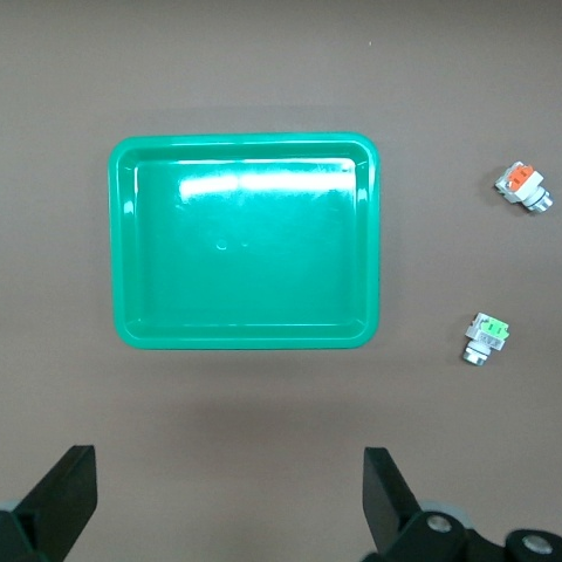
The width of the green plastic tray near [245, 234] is 0.327 m.
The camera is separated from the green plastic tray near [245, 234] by 0.583 m.
